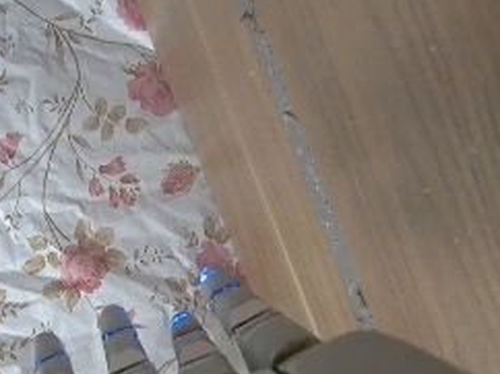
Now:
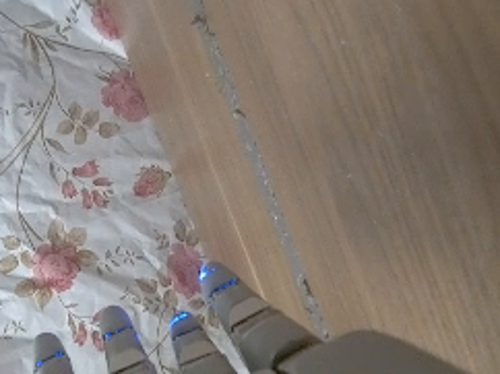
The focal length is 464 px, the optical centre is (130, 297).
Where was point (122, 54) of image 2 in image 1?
[149, 46]
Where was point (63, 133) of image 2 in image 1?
[88, 129]
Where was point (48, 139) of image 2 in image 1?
[74, 136]
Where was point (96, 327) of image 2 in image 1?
hidden
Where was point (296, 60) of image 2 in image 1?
[367, 64]
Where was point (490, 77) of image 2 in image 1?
out of view
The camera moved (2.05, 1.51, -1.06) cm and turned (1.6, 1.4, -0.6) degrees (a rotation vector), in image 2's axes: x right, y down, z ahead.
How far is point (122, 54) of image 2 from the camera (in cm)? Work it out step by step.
Match in image 1: (149, 46)
Lens distortion: small, but non-square pixels can throw off triangulation
Depth by eye ≈ 55.2 cm
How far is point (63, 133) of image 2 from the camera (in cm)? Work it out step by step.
Match in image 1: (88, 129)
Lens distortion: small, but non-square pixels can throw off triangulation
Depth by eye ≈ 53.8 cm
